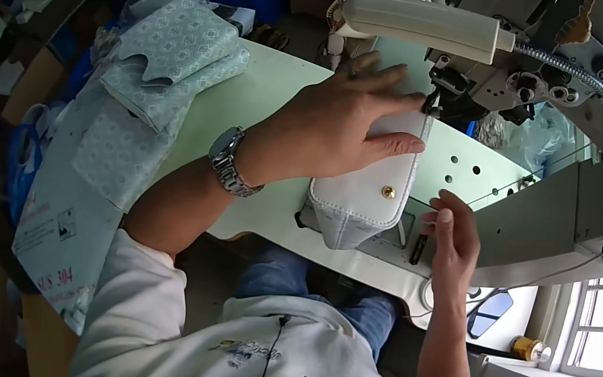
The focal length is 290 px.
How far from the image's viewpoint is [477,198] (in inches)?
28.54

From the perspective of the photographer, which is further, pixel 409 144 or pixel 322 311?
pixel 322 311

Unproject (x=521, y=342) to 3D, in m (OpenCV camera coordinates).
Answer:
(0.585, 0.444, 0.553)

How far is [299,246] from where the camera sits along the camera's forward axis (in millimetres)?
698

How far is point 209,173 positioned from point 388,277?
564 millimetres

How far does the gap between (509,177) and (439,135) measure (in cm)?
26.7

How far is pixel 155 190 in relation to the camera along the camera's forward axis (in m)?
0.29

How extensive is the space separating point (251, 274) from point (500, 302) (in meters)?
1.08

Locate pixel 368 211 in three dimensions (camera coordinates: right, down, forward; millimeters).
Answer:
(60, 21, 259)

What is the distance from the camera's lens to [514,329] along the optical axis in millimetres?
598

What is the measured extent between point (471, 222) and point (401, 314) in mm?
466

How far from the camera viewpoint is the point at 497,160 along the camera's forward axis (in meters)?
0.74

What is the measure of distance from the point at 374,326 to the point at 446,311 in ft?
1.06

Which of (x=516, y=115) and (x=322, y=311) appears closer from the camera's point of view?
(x=516, y=115)

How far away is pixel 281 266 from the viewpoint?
0.71 m

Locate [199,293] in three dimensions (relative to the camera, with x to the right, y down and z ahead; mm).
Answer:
(-485, 474, 1227)

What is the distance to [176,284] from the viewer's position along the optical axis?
30.2cm

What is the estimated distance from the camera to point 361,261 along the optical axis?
27.34 inches

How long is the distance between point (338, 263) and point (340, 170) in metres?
0.49

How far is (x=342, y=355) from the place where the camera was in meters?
0.37
